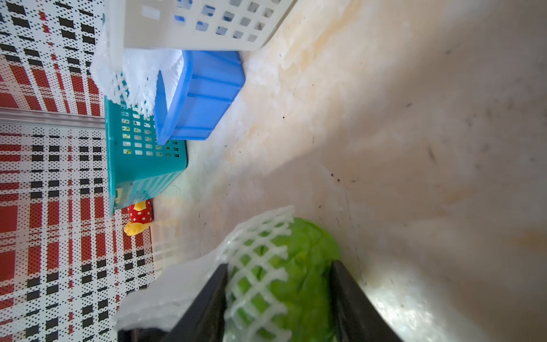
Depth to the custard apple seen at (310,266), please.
Maybe 8.4 centimeters.
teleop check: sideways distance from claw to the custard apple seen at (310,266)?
About 1.5 centimeters to the right.
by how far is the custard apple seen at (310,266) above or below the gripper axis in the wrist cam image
You need 1.4 centimeters up.
